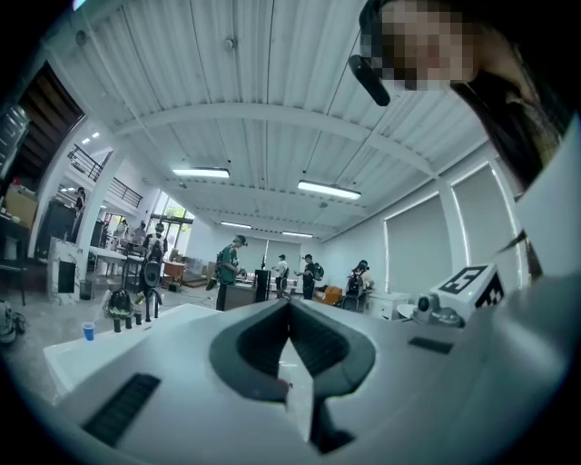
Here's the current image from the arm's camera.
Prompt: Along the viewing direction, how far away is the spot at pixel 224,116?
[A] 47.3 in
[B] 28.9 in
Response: A

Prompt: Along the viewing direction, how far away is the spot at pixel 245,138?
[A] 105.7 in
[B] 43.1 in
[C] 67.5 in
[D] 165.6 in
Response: C

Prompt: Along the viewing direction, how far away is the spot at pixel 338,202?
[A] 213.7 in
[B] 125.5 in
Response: B

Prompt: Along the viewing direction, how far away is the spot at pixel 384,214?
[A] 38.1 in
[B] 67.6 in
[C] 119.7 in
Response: C

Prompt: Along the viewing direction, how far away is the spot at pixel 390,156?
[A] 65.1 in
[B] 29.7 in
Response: A

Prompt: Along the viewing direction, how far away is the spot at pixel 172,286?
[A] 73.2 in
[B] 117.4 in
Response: B

